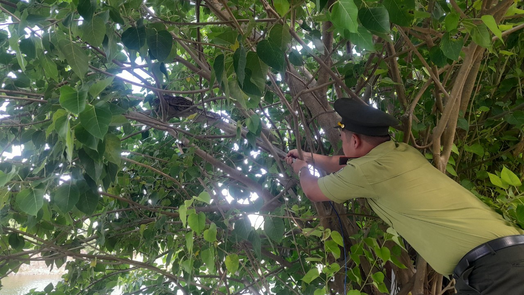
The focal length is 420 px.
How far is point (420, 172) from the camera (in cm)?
164.7
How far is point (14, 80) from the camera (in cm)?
182.7
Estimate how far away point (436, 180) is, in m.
1.646
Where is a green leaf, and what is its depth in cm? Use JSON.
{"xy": [256, 73], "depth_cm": 124.7}
